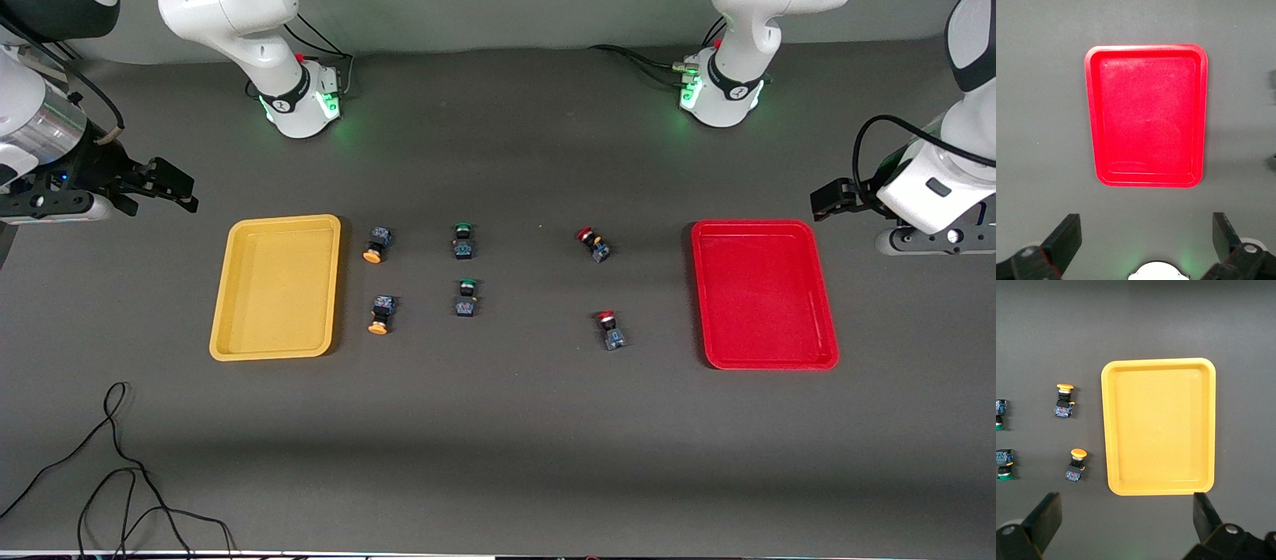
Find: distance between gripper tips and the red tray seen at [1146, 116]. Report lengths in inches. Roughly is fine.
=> 16
